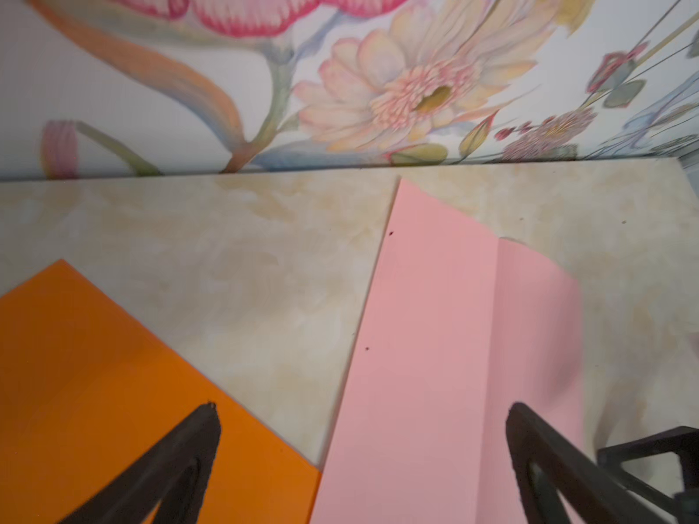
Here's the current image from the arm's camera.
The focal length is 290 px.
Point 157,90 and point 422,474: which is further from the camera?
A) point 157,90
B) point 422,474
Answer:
B
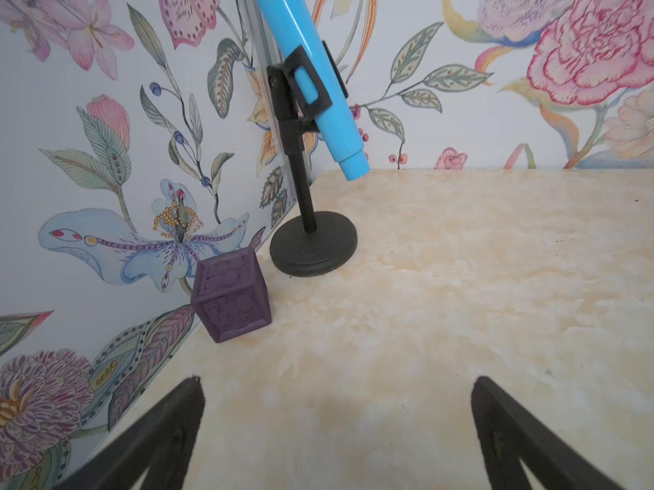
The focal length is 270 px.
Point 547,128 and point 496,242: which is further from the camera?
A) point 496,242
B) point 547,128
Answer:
B
